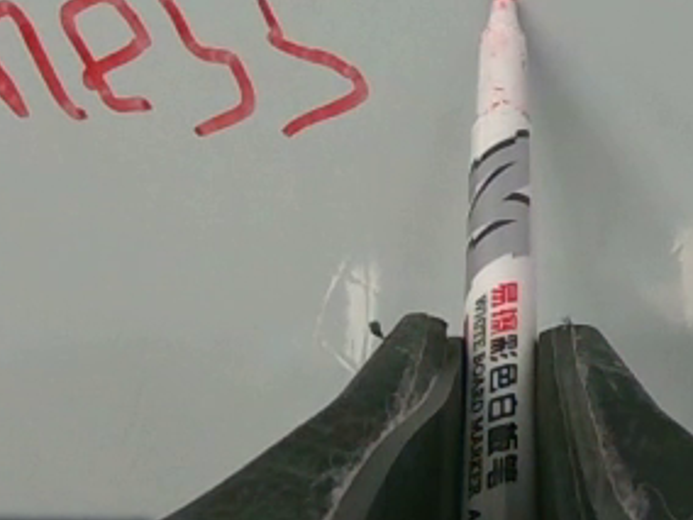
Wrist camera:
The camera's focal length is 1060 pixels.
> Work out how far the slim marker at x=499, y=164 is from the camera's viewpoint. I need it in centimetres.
about 15.3 centimeters
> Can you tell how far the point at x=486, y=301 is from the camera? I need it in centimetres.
about 13.7 centimeters
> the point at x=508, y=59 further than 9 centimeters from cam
yes
